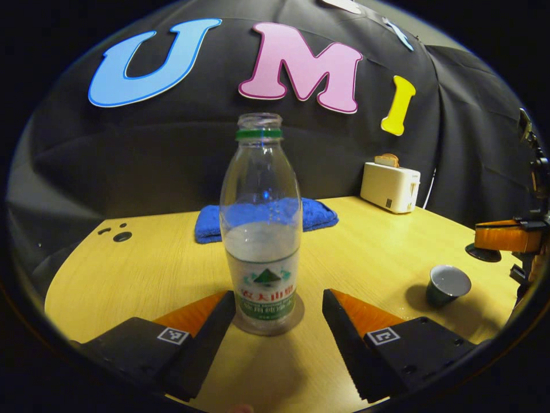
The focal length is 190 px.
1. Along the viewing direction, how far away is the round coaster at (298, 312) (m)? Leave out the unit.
0.191
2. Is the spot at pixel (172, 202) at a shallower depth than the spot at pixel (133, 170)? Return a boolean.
False
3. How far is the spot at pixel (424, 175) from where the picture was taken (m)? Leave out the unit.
0.593
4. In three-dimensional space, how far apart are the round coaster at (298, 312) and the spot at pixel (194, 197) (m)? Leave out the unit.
0.409
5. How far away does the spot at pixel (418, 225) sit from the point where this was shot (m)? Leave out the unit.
0.433
